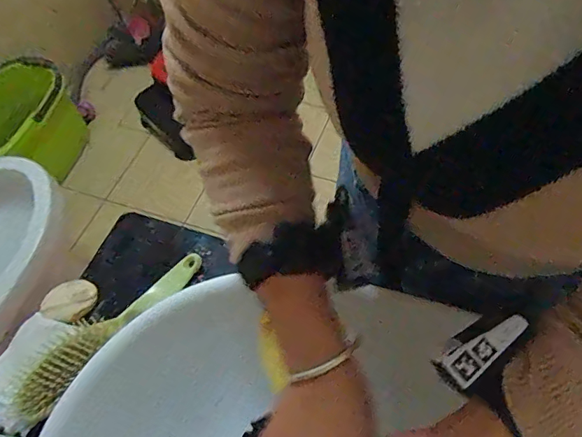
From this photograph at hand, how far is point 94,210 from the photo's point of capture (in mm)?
1497

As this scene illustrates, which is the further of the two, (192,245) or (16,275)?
(16,275)

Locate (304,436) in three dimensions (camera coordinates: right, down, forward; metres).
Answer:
(0.011, 0.149, 0.283)

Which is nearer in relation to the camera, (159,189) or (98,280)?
(98,280)

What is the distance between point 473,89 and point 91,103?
1.774 metres

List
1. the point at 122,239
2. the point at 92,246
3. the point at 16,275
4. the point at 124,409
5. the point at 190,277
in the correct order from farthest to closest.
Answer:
the point at 92,246 → the point at 16,275 → the point at 122,239 → the point at 190,277 → the point at 124,409

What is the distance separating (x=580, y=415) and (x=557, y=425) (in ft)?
0.048

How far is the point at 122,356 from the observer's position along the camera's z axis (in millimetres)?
429

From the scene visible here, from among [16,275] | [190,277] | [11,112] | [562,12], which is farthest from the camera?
[11,112]

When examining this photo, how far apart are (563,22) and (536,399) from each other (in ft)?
0.742

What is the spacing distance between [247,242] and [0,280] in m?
0.902

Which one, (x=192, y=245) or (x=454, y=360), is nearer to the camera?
(x=454, y=360)

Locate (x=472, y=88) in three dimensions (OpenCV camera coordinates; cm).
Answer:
(7.1, -5.0, 16.2)

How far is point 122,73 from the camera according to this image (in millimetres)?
1812

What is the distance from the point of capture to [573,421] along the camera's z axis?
23.1cm

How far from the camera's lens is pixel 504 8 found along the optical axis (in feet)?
0.474

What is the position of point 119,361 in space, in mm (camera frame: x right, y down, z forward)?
(-158, 138, 427)

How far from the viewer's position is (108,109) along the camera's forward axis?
1.719 metres

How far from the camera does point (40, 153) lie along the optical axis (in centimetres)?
146.6

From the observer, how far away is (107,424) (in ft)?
1.367

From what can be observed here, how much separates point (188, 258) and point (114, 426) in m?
0.181

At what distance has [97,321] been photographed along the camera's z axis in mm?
479

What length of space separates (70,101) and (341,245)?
1571mm
